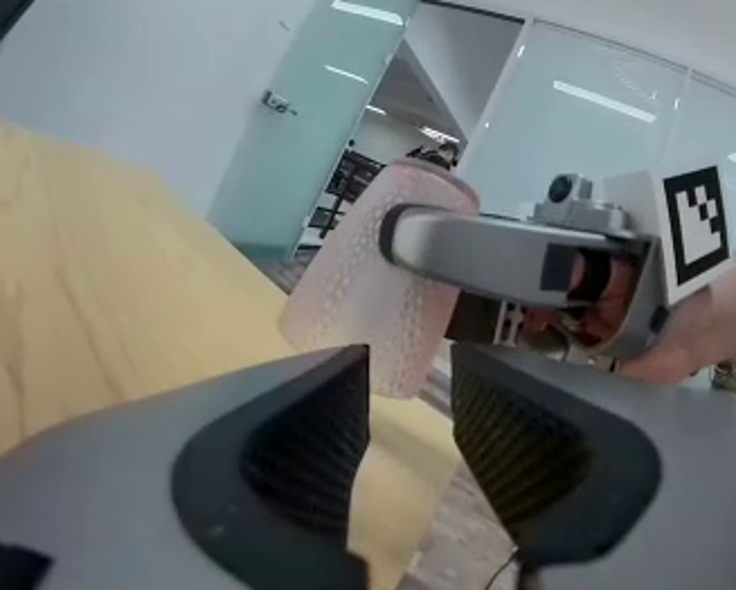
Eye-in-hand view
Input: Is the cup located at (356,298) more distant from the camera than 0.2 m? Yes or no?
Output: No
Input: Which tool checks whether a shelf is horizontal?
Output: A spirit level
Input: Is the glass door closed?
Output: No, the glass door is open.
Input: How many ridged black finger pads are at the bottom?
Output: Two
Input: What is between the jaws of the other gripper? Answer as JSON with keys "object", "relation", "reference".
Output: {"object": "pink cup", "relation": "in", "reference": "other gripper"}
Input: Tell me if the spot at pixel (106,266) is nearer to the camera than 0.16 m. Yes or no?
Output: No
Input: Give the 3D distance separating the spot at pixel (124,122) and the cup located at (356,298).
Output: Approximately 1.60 m
